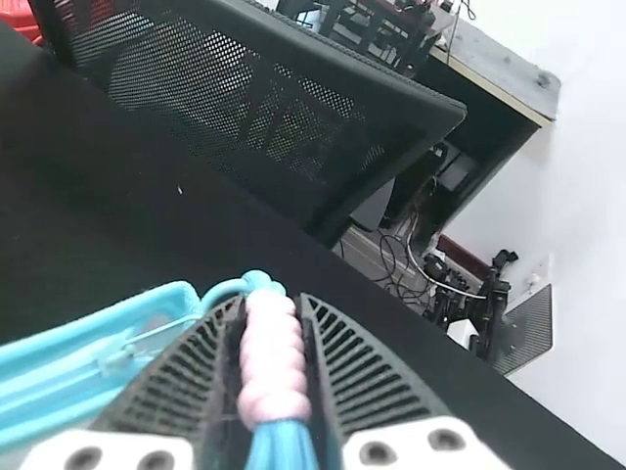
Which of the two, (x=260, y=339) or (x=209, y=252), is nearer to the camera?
(x=260, y=339)

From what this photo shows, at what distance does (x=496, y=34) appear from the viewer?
1370 millimetres

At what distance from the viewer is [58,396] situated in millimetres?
168

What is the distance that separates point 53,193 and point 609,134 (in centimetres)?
131.5

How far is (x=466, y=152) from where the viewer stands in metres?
1.400

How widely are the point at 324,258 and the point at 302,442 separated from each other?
379mm

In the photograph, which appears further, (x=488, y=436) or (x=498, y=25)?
(x=498, y=25)

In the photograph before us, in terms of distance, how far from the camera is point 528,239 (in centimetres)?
139.9

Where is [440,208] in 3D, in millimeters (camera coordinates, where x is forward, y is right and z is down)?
(1566, 468, -80)

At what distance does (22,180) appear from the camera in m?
0.400

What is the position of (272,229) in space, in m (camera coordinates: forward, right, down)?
(0.474, -0.038, -0.001)

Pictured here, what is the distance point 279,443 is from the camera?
3.75 inches

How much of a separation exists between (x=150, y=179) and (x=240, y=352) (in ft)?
1.238

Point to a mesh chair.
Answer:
[265,117]

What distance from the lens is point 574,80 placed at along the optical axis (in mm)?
1279

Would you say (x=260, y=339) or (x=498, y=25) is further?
(x=498, y=25)

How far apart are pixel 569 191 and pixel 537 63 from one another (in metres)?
0.408

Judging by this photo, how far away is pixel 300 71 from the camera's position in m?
0.439
